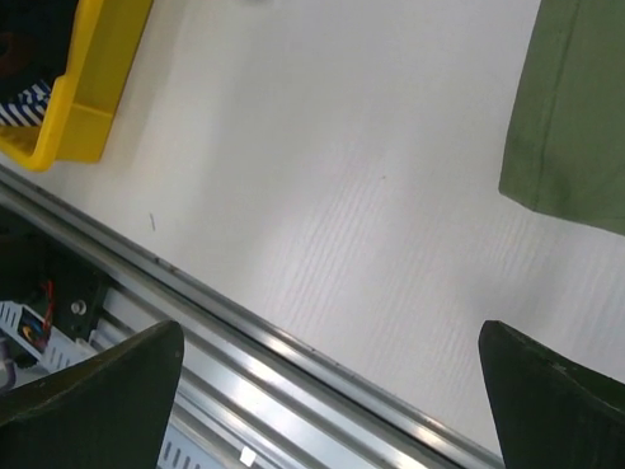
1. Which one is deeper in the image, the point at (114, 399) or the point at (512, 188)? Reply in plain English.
Probably the point at (512, 188).
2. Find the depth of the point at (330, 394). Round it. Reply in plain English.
Roughly 34 cm.
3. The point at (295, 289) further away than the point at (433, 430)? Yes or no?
Yes.
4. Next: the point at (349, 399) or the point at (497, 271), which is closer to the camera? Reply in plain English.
Looks like the point at (497, 271).
